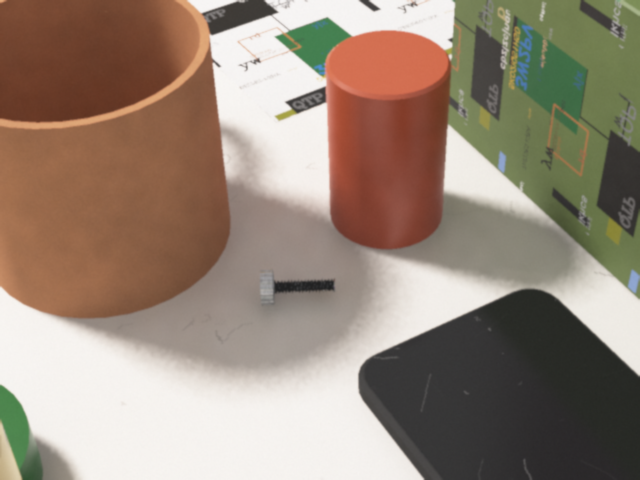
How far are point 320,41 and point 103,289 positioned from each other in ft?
0.614

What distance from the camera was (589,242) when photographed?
37.7 cm

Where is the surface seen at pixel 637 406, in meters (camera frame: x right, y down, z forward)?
(0.094, 0.049, 0.319)

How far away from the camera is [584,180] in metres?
0.367

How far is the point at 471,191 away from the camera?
1.341ft

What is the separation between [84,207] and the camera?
33.2 centimetres

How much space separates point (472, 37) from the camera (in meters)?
0.400

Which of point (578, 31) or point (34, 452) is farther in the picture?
point (578, 31)

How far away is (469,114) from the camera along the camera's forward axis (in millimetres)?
422

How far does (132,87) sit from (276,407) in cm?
14.2

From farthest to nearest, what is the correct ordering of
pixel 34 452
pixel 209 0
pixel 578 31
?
pixel 209 0 → pixel 578 31 → pixel 34 452

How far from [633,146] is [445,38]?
0.171m

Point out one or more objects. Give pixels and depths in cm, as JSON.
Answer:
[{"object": "cylinder", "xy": [387, 137], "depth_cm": 35.1}]

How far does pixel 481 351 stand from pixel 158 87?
157mm

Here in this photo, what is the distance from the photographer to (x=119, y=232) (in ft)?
1.122

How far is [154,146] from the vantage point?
1.081ft

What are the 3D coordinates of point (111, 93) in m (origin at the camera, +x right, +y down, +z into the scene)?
(-0.079, -0.055, 0.407)

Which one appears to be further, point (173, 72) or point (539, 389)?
point (173, 72)
